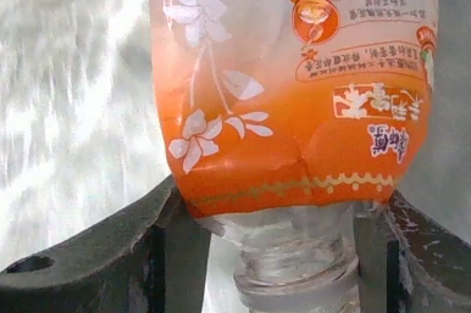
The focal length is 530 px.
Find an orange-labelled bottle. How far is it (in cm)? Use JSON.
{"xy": [294, 44], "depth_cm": 11.2}
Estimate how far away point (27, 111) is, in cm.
18.4
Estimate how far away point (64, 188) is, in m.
0.18
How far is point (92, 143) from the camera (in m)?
0.18
